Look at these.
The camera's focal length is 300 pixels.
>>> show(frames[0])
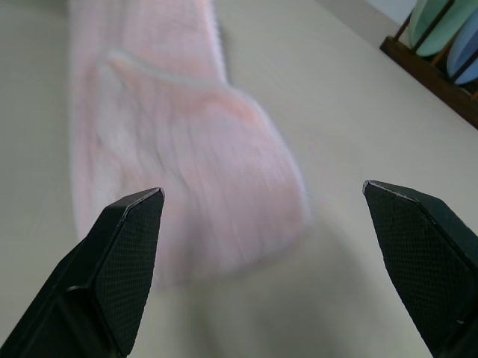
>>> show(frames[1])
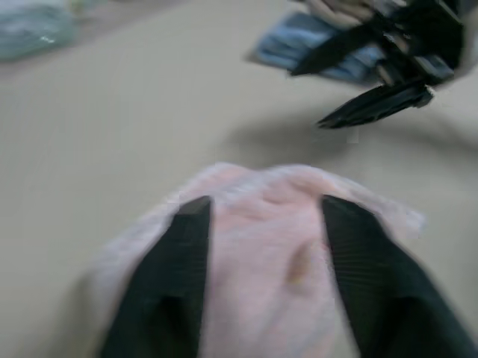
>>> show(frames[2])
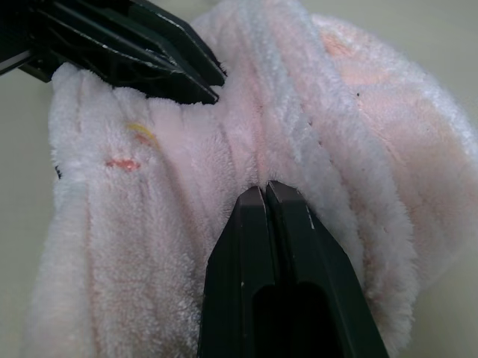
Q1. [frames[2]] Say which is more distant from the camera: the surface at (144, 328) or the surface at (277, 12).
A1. The surface at (277, 12) is farther.

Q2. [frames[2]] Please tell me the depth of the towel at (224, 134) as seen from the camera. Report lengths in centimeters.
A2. Somewhere near 10.0 centimetres.

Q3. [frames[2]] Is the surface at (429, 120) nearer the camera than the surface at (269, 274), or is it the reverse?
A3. Closer: the surface at (269, 274)

